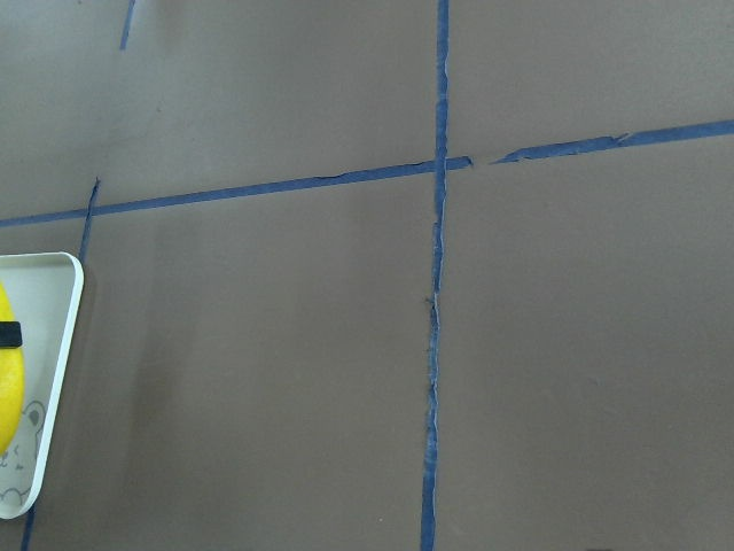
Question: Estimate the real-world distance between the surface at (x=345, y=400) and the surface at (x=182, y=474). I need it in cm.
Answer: 16cm

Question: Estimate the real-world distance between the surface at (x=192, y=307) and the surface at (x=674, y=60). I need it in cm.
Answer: 44cm

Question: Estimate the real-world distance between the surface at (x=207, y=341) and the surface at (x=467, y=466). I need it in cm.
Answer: 25cm

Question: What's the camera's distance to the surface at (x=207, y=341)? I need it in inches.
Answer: 19in

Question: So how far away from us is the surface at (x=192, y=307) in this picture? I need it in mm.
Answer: 492mm

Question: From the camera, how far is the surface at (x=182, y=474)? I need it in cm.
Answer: 45cm

